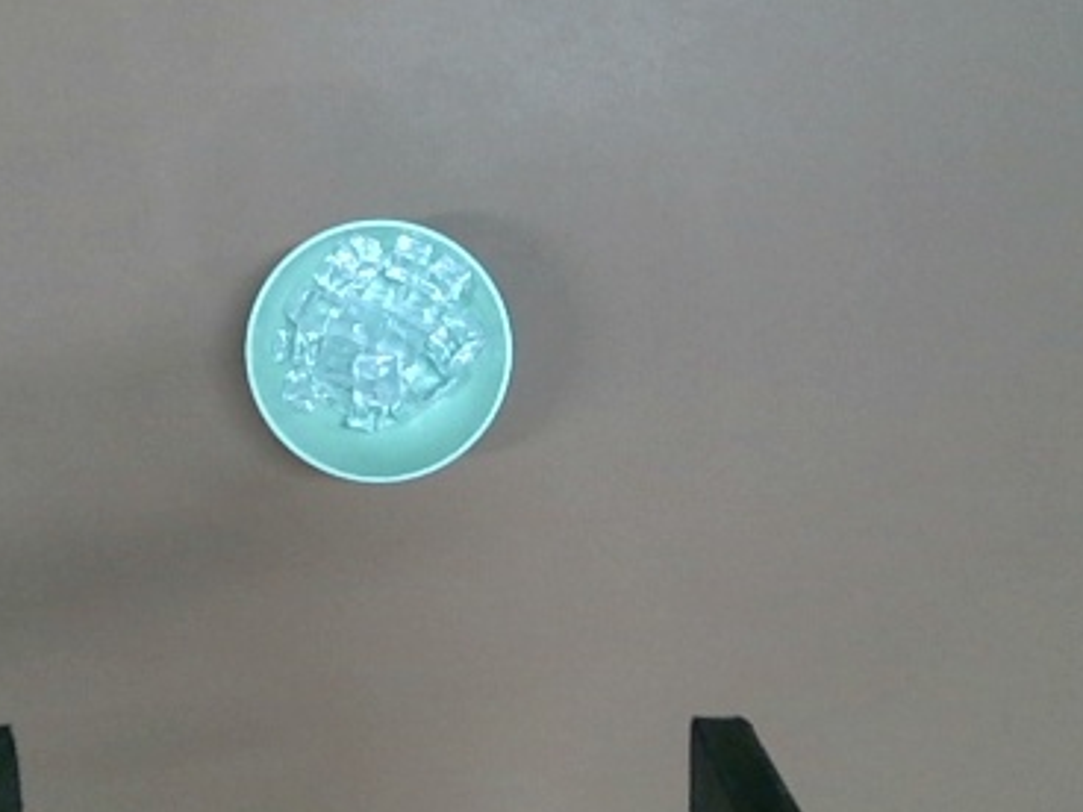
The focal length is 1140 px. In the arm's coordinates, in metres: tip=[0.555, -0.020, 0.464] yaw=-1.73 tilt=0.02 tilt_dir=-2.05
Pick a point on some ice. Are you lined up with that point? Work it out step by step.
Ice: pixel (384, 339)
Spot straight below the gripper: (388, 341)
Error right in the image ≈ -0.002 m
Error up in the image ≈ 0.001 m
Image right, in the arm's axes = (cos(yaw), sin(yaw)) = (cos(-1.73), sin(-1.73)) = (-0.159, -0.987)
Image up, in the arm's axes = (-sin(yaw), cos(yaw)) = (0.987, -0.159)
Move = error right × image right + error up × image up = -0.002 × (-0.159, -0.987) + 0.001 × (0.987, -0.159) = (0.001, 0.002) m
Target = tip + move = (0.555, -0.020) + (0.001, 0.002) = (0.556, -0.018) m
Distance to move = √(0.001² + 0.002²) = 0.002 m
Lined up (within 0.02 m)? 0.002 < 0.02, so yes
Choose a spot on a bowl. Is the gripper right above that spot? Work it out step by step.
Bowl: pixel (278, 395)
Spot straight below the gripper: (388, 341)
Error right in the image ≈ -0.058 m
Error up in the image ≈ -0.026 m
Image right, in the arm's axes = (cos(yaw), sin(yaw)) = (cos(-1.73), sin(-1.73)) = (-0.159, -0.987)
Image up, in the arm's axes = (-sin(yaw), cos(yaw)) = (0.987, -0.159)
Move = error right × image right + error up × image up = -0.058 × (-0.159, -0.987) + (-0.026) × (0.987, -0.159) = (-0.016, 0.061) m
Target = tip + move = (0.555, -0.020) + (-0.016, 0.061) = (0.539, 0.041) m
Distance to move = √((-0.016)² + 0.061²) = 0.063 m
Lined up (within 0.02 m)? 0.063 ≥ 0.02, so no
